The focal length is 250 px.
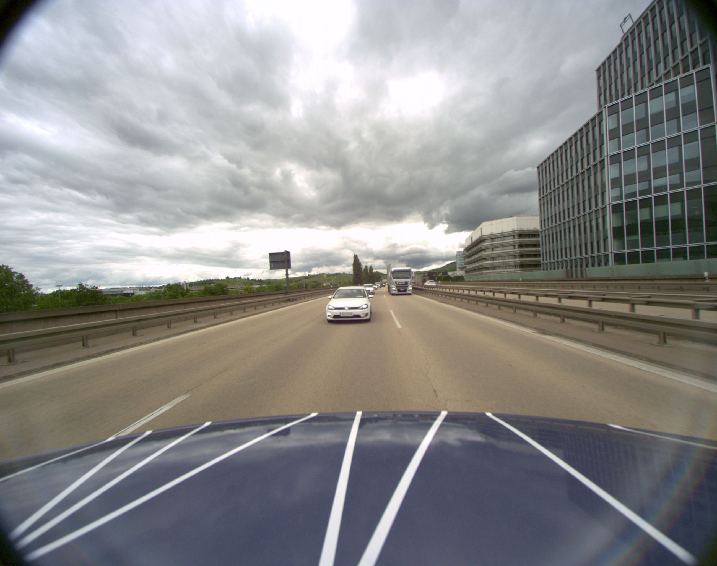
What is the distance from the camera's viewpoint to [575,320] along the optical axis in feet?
22.1

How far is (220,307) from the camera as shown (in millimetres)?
13834

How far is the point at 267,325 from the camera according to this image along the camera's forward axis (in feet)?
35.3

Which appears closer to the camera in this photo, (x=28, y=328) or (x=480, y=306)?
(x=28, y=328)

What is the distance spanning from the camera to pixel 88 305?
74.5 metres

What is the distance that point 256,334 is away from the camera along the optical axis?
8.91 m

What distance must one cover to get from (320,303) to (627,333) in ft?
61.8

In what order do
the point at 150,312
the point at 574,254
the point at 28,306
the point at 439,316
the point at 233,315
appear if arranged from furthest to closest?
the point at 28,306 → the point at 574,254 → the point at 233,315 → the point at 439,316 → the point at 150,312

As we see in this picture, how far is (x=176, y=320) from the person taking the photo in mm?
9131

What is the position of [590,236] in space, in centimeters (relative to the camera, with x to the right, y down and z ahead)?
(4466, -944, 4876)

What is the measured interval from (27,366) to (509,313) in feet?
49.3

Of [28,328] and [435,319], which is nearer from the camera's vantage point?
[28,328]

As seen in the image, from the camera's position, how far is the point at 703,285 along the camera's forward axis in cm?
1528

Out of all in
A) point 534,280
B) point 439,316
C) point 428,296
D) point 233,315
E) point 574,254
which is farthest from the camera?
point 574,254

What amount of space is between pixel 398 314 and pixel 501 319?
4.84 meters

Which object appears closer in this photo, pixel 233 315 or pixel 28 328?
pixel 28 328

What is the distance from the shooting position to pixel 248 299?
1682 centimetres

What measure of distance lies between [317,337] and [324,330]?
49.3 inches

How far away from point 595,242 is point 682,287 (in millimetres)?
39594

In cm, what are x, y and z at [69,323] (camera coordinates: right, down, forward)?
(-812, 106, 704)

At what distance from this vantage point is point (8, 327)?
5814 mm

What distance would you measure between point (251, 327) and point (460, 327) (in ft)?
27.0

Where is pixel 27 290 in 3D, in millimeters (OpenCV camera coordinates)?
(-79797, 1077, 60512)
